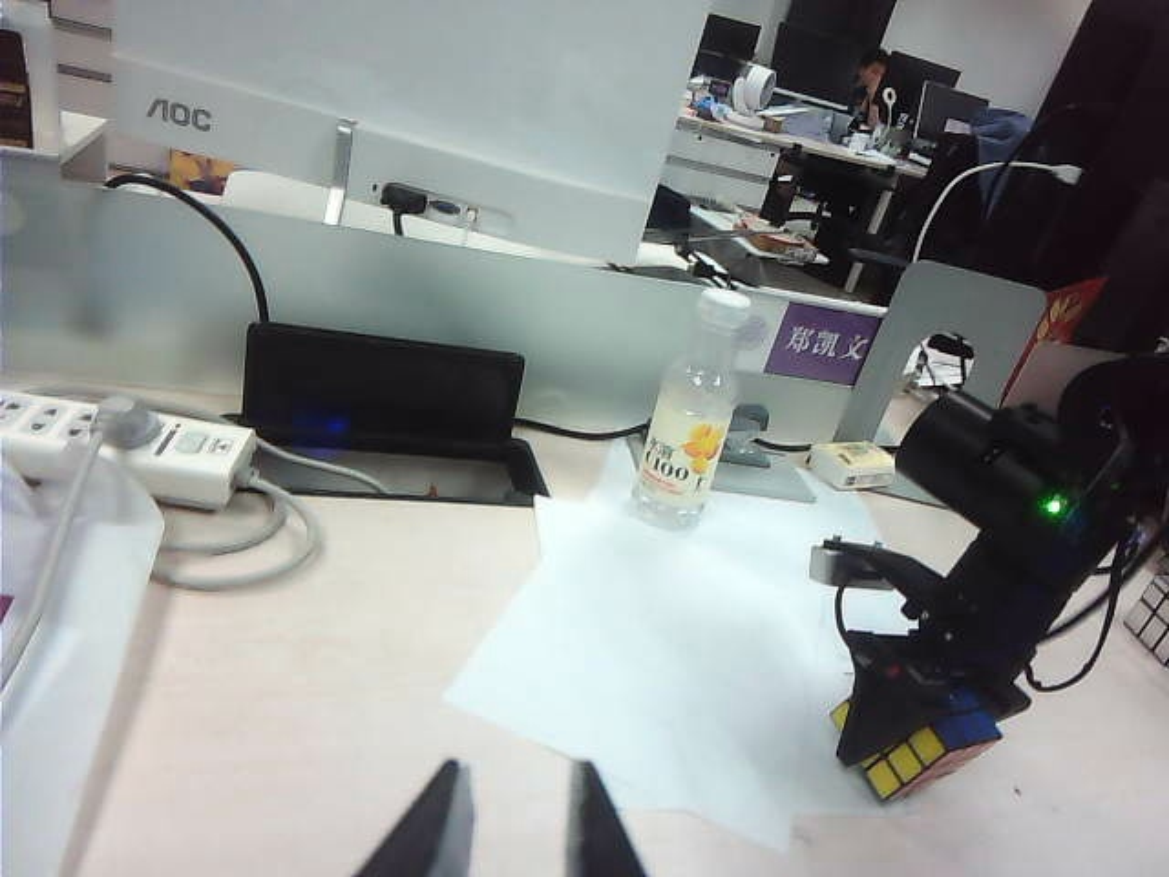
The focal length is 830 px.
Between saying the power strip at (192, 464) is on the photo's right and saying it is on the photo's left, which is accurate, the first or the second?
The second.

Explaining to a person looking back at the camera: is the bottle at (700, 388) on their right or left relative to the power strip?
Left.

